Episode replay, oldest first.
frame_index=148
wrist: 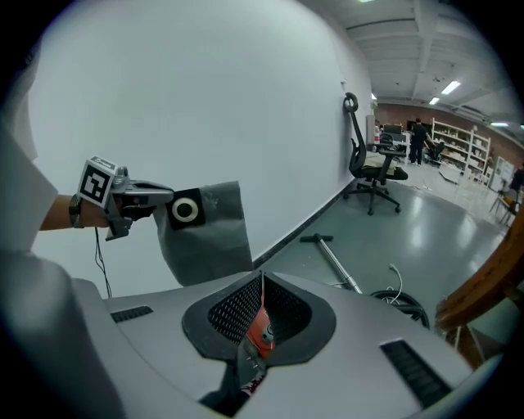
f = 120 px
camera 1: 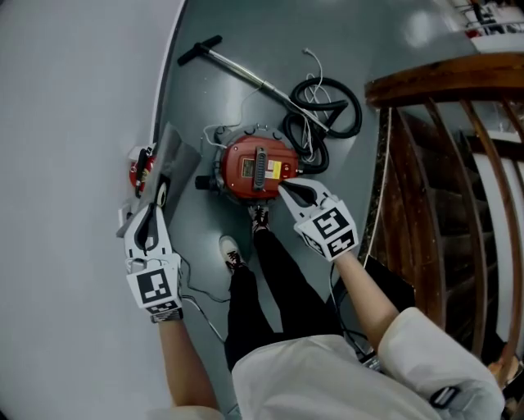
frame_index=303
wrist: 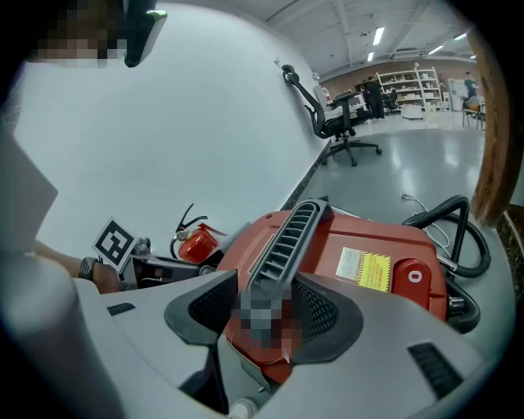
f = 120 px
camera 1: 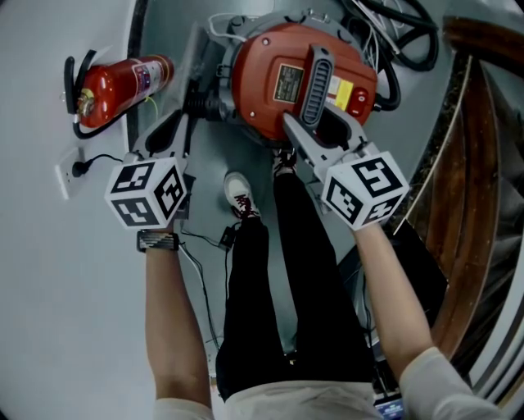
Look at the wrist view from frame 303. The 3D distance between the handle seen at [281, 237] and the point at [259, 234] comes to 8 centimeters.
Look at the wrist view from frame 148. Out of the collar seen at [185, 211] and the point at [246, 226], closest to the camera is the collar seen at [185, 211].
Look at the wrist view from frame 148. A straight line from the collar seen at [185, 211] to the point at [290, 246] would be 85 centimeters long.
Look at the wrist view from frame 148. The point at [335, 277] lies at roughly 66 centimeters from the camera.
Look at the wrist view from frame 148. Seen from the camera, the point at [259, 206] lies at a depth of 70 centimeters.
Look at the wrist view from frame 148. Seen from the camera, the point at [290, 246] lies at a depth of 95 centimeters.
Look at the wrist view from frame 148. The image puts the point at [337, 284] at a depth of 61 centimeters.
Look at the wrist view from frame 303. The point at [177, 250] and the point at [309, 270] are 45 centimeters apart.
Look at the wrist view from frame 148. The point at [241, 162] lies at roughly 55 centimeters from the camera.
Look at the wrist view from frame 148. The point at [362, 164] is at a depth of 92 centimeters.
